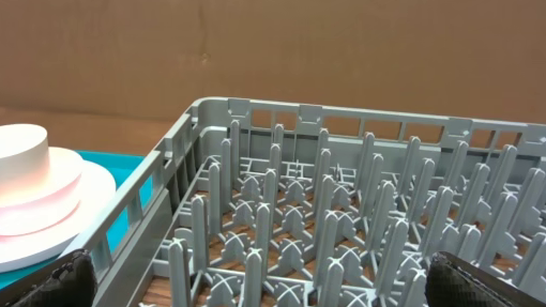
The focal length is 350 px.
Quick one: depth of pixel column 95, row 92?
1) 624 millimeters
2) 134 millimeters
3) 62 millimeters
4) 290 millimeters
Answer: 1
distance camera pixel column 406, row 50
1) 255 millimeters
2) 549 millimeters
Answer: 2
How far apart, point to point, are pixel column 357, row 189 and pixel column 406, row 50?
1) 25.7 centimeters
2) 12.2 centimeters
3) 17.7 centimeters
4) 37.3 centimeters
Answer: 1
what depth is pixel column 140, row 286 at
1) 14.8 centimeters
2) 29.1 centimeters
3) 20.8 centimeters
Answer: 2
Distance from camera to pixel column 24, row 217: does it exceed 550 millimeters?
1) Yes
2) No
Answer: 2
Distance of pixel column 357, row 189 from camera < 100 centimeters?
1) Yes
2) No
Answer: 1
